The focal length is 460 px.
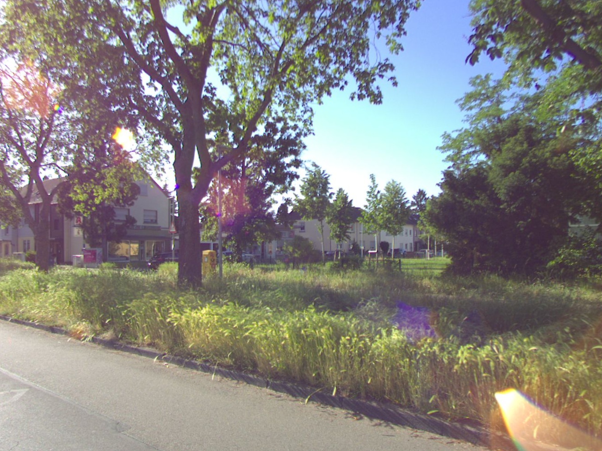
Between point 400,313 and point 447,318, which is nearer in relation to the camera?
point 447,318

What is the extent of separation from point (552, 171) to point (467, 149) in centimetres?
1650

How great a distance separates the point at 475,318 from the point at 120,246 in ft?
133

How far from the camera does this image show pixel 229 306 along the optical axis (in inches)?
327

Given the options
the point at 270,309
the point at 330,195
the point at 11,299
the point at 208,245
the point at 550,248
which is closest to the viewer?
the point at 270,309

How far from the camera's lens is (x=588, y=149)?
13.3m

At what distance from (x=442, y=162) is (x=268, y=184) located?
14819mm

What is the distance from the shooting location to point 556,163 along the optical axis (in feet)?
46.7

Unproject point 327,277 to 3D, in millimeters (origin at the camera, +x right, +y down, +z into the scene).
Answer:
(1019, 1996, 18320)

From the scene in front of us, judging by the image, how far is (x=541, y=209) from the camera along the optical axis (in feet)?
50.2

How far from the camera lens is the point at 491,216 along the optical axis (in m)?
15.6

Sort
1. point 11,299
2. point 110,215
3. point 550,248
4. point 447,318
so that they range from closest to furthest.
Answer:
point 447,318
point 11,299
point 550,248
point 110,215

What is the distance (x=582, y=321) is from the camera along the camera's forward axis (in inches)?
220

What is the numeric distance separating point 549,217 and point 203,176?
11.0m

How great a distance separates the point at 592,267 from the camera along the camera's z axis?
14.0 metres

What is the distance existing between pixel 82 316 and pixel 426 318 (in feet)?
20.7

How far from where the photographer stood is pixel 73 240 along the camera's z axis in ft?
125

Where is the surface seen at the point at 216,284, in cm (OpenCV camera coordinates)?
(-214, 144, 1141)

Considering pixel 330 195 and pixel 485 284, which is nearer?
pixel 485 284

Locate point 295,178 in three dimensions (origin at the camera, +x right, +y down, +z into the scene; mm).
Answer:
(-276, -2164, 22099)

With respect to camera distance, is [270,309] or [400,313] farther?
[270,309]

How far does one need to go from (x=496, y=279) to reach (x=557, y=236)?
2.42 meters

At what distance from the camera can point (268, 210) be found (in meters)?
24.9
